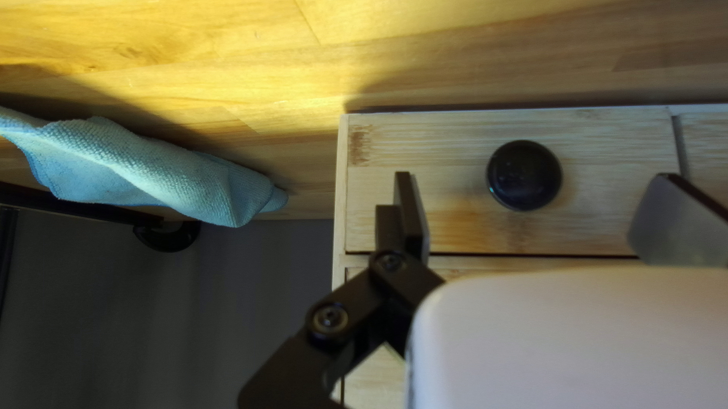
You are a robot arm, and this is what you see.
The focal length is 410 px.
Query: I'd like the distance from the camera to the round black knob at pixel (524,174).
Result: ~17.9 cm
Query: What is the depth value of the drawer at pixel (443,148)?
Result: ~20.1 cm
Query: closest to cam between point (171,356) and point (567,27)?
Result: Point (567,27)
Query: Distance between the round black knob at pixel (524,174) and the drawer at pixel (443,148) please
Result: ~4.1 cm
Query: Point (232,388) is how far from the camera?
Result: ~65.1 cm
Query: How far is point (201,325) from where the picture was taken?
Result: ~68.1 cm
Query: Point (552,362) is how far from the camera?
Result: ~6.1 cm
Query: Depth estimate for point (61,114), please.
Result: ~24.0 cm
